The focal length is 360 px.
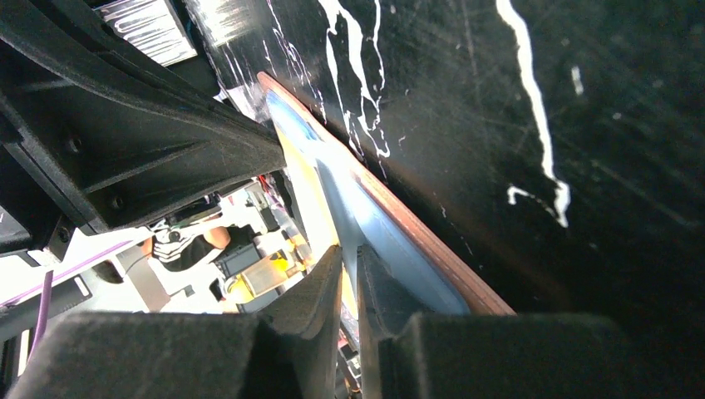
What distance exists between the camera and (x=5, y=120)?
0.109 meters

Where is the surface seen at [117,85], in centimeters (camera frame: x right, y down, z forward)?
(-7.9, -4.0, 12.0)

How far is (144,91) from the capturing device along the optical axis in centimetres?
12.8

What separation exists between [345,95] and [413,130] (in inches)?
1.21

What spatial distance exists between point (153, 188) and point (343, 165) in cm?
9.7

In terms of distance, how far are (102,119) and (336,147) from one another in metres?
0.088

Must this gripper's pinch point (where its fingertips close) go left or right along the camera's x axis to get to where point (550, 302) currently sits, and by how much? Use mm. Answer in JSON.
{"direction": "right", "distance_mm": 35}

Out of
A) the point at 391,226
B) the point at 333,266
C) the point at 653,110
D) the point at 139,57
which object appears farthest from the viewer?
the point at 139,57

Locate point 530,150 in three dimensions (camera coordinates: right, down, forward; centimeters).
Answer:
(2.3, -0.7, 4.7)

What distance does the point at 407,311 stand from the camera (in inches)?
3.14

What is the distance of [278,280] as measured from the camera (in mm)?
825

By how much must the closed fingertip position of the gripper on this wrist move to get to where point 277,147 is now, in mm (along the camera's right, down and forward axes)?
(-33, -45, 16)

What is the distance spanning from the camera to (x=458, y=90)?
54 millimetres

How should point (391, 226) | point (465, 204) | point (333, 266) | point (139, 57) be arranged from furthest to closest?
1. point (139, 57)
2. point (333, 266)
3. point (391, 226)
4. point (465, 204)

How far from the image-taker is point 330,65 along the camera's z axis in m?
0.094

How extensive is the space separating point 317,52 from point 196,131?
74 mm

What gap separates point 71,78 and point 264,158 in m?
0.075

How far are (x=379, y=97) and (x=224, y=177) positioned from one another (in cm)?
11.0

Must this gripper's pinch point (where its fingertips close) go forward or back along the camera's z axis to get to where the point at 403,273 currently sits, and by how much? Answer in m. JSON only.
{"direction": "back", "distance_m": 0.048}

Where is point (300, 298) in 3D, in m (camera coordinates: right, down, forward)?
(-0.013, 0.023, 0.087)

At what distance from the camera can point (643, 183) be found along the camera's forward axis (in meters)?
0.036

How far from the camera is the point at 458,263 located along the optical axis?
7.9 cm

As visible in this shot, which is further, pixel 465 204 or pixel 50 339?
pixel 465 204

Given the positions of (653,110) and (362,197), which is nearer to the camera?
(653,110)

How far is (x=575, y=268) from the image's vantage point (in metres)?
0.050

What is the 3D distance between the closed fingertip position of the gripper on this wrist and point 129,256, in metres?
0.996

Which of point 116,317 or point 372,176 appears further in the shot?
point 372,176
